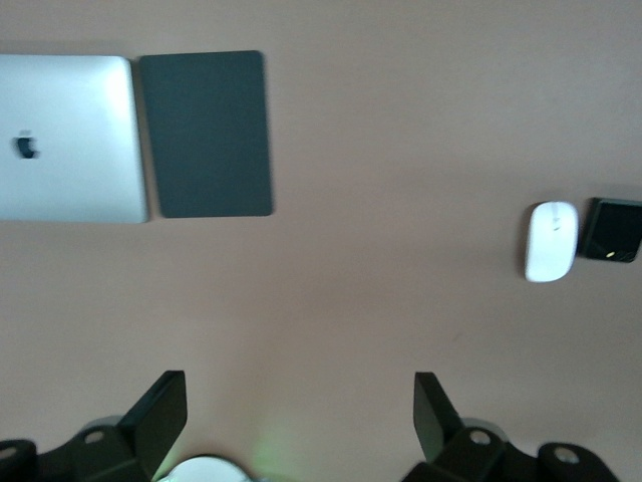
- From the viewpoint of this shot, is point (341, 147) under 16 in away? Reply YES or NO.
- NO.
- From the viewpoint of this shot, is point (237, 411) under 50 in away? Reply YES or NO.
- YES.
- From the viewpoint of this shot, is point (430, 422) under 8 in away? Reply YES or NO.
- YES.
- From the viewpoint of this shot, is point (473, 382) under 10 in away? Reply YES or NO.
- NO.
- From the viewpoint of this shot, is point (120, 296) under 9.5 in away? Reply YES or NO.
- NO.
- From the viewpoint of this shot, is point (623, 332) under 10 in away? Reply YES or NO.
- NO.
